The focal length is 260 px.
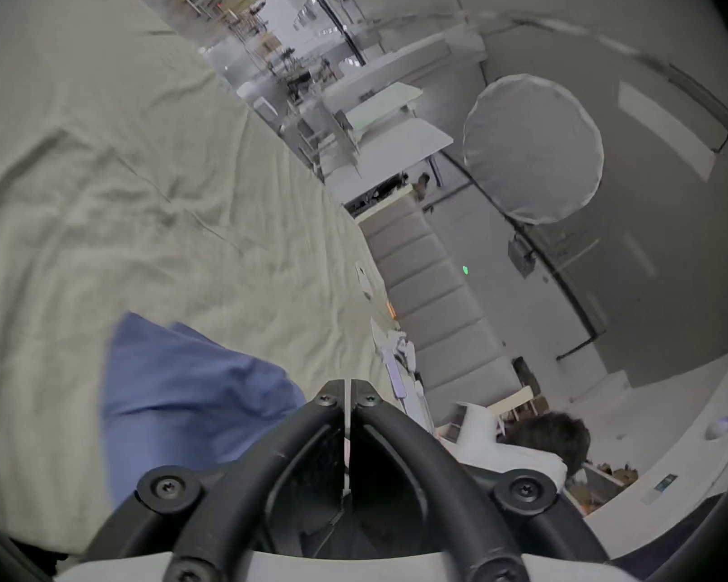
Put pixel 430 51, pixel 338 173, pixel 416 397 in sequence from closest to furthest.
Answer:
pixel 416 397, pixel 338 173, pixel 430 51

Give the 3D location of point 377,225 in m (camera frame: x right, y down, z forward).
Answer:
(0.073, -0.350, 1.351)

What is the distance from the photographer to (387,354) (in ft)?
2.553

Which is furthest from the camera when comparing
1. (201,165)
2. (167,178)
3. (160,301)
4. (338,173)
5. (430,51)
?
(430,51)

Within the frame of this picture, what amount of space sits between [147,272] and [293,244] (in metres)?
0.380

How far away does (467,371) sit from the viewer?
0.911 meters

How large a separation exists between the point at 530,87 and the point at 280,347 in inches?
61.93

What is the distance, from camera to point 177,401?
170mm

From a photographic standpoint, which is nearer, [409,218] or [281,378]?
[281,378]

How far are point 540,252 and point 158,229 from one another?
7.702 meters

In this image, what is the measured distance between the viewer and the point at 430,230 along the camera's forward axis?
1208 mm

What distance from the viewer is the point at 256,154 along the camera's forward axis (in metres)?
0.590

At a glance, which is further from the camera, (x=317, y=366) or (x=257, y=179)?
(x=257, y=179)

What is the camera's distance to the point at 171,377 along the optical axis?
176mm

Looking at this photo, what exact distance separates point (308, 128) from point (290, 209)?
5.312 meters

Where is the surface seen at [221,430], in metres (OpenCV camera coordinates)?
(-0.133, 0.137, 0.198)

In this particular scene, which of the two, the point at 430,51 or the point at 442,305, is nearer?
the point at 442,305

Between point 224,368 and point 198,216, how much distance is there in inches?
8.59

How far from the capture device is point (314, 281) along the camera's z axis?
1.888ft

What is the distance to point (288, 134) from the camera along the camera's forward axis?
10.863 feet

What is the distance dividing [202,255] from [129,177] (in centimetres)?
14.3

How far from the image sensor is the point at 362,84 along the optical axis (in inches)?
178.39

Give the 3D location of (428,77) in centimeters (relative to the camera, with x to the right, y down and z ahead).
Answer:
(170.3, -516.9, 469.1)
